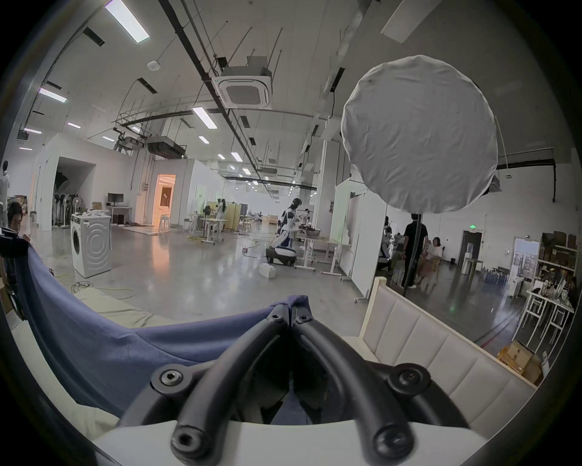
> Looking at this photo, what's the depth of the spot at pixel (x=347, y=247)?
3.76 m
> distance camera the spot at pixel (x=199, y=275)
2.62 m
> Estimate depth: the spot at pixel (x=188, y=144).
5.98 m
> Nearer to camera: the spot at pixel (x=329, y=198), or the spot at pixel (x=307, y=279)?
The spot at pixel (x=307, y=279)
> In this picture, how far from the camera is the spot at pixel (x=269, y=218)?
6.53 m
